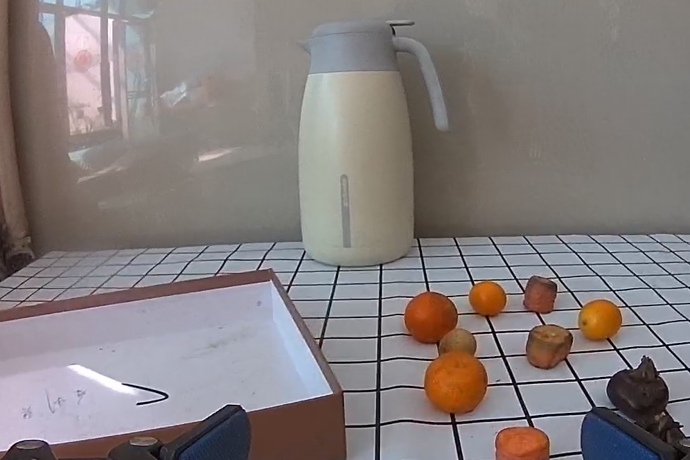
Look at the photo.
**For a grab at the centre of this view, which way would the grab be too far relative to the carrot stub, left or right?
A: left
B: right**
A: left

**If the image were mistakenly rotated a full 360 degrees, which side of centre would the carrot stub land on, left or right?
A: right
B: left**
A: right

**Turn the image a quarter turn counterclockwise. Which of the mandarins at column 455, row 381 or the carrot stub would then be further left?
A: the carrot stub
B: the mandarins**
B: the mandarins

